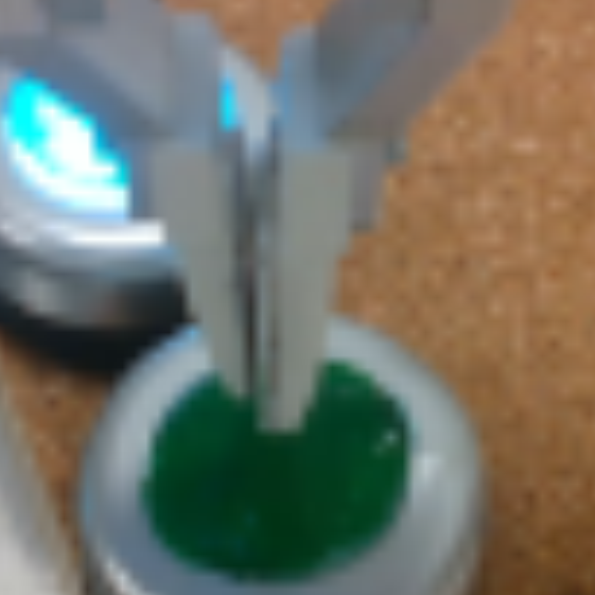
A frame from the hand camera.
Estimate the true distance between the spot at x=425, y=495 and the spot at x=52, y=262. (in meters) 0.082 m
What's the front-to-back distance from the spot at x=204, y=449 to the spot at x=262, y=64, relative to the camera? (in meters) 0.105 m
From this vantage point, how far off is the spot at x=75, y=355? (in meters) 0.249 m
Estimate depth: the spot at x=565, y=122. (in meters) 0.291 m
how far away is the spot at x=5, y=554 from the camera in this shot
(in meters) 0.687 m
